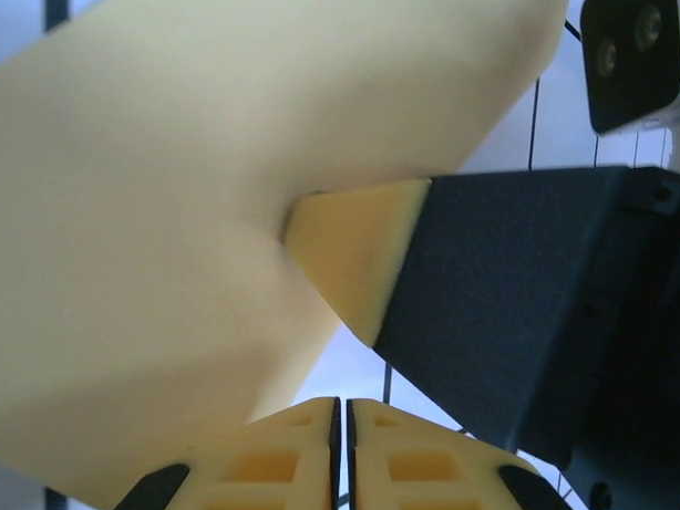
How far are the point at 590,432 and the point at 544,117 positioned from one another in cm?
17.7

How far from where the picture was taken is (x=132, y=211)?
3.49 inches

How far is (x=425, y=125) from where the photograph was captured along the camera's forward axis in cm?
15.2

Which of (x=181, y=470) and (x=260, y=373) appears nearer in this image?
(x=181, y=470)

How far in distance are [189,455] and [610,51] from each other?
140 millimetres

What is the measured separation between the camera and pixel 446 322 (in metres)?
0.081

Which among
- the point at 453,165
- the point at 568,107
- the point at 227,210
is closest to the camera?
the point at 227,210

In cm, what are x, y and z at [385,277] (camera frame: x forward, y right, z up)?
(8.6, 0.9, -0.4)

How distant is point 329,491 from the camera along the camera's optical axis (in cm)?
6.1

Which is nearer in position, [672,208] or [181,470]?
[181,470]

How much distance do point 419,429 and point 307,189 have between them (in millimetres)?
70

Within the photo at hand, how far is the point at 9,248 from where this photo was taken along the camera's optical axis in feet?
0.246

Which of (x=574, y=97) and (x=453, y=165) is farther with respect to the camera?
(x=574, y=97)

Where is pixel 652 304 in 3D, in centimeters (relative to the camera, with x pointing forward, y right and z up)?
(8.6, 6.2, -1.0)

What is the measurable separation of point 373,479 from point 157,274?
0.201 ft

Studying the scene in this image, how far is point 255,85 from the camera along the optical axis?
0.105 metres

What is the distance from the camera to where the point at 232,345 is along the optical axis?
10.8cm

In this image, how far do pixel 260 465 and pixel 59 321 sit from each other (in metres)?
0.047

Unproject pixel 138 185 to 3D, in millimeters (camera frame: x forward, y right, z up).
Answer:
(89, -41, 14)

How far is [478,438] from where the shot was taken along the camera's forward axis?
77mm

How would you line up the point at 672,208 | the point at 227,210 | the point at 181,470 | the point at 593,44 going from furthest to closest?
the point at 593,44, the point at 227,210, the point at 672,208, the point at 181,470

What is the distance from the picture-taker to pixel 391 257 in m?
0.086

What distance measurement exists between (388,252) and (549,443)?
49 millimetres
